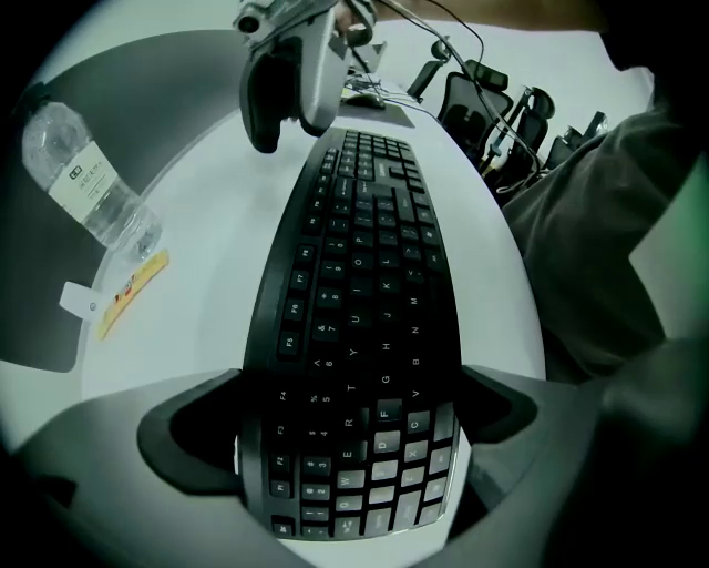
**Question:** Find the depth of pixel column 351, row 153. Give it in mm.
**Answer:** 159mm

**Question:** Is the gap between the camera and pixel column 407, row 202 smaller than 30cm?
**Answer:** Yes

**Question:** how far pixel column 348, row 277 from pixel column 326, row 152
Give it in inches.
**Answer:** 5.9in

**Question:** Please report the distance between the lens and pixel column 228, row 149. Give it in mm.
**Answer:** 197mm

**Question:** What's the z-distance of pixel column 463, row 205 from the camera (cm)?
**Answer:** 19.1cm

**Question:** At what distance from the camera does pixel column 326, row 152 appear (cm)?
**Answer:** 15.6cm

